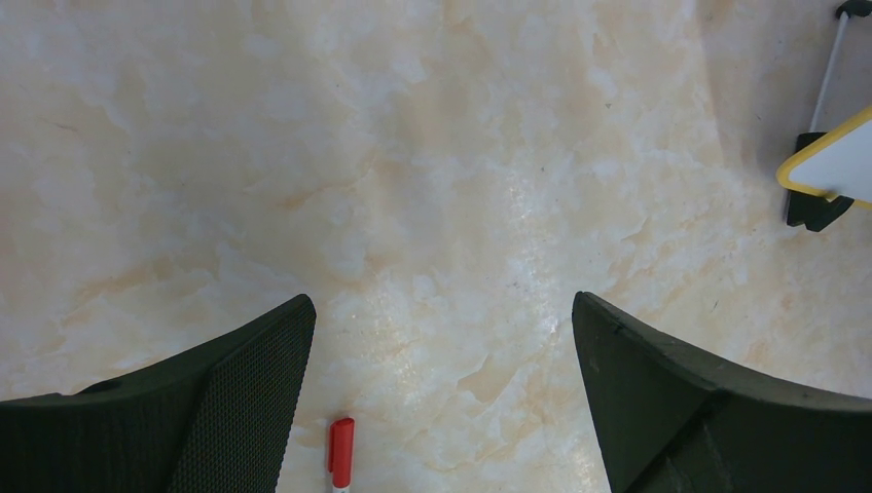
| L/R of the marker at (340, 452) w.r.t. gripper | left |
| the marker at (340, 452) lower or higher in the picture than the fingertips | lower |
